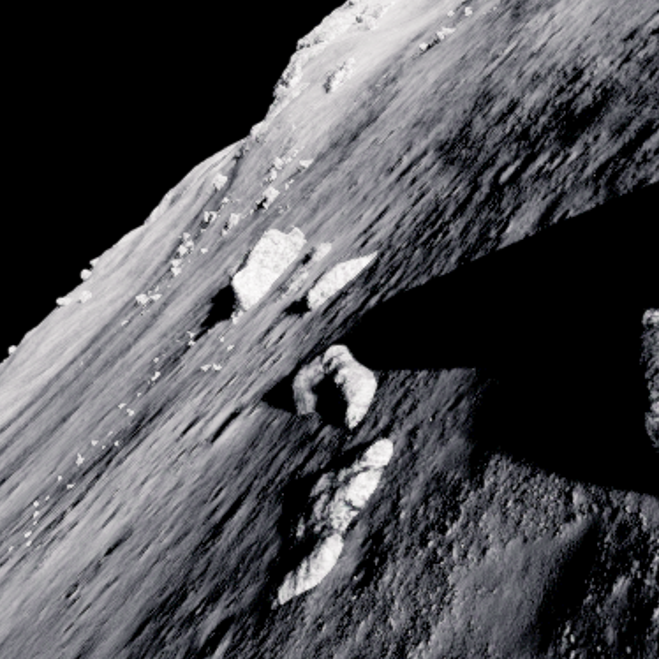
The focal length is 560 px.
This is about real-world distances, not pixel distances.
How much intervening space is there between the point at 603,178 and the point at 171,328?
3814 cm

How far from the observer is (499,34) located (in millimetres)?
40509

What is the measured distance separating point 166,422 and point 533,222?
16906 millimetres

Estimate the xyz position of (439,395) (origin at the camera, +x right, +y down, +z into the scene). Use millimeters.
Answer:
(1900, 1093, 9936)

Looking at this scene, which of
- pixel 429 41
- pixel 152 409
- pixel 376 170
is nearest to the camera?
pixel 152 409

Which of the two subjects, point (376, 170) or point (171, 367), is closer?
point (171, 367)

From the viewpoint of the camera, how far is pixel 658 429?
5.60 m

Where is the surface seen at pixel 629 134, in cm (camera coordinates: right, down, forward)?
(668, -438, 1227)

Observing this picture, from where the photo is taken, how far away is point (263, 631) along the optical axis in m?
8.73

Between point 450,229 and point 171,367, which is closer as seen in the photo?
point 450,229

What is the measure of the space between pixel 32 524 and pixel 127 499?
31.4 ft

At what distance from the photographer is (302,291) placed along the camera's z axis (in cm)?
2448

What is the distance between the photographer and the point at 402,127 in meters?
40.3

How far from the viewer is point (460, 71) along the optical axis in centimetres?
4040

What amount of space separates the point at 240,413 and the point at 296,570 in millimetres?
9574

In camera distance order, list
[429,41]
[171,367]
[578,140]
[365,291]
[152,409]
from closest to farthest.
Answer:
[578,140]
[365,291]
[152,409]
[171,367]
[429,41]

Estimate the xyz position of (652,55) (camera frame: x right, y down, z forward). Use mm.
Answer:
(9201, -7854, 15500)

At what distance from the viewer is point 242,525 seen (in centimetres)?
1206

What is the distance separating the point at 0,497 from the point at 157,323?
790 inches

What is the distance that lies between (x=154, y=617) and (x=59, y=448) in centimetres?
2843

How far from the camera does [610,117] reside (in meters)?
14.1

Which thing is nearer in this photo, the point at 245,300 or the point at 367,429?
the point at 367,429

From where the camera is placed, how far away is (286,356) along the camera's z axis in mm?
19316
